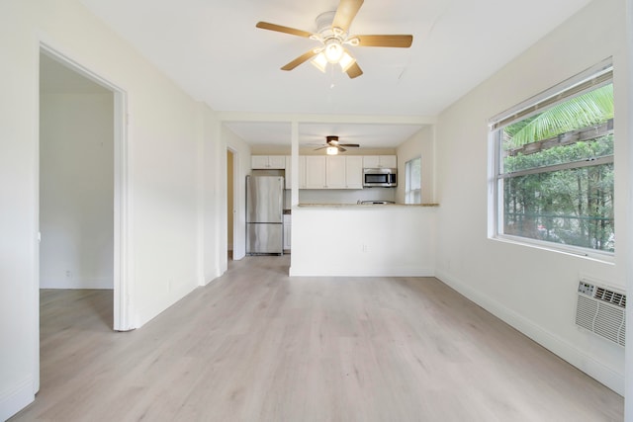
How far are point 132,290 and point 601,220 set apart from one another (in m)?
3.42

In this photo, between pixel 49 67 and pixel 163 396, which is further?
pixel 49 67

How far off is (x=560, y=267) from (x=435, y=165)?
228cm

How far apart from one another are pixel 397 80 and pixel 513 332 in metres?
2.53

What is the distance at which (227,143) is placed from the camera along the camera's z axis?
442cm

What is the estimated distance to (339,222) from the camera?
3.91m

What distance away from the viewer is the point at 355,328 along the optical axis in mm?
2260

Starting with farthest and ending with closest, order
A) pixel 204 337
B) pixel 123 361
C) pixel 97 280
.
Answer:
pixel 97 280
pixel 204 337
pixel 123 361

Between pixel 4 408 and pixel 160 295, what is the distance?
1333 mm

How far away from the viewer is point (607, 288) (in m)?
1.54

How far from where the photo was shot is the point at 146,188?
7.89 ft

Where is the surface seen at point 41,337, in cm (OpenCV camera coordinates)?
(-211, 97, 205)

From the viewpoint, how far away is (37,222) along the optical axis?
1455 mm

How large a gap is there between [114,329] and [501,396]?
278cm

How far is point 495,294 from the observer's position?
2541mm

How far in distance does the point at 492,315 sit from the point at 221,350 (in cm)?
241

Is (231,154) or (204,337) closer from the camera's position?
(204,337)

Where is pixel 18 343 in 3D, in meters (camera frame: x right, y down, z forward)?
(-1.51, 0.67, 1.35)

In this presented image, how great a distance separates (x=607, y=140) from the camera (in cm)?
164

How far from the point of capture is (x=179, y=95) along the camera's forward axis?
299cm

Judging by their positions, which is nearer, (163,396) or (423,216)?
(163,396)

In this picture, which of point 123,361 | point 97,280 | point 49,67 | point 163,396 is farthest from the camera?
point 97,280

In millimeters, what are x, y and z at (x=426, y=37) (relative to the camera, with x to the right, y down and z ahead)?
(842, -1330, 2045)
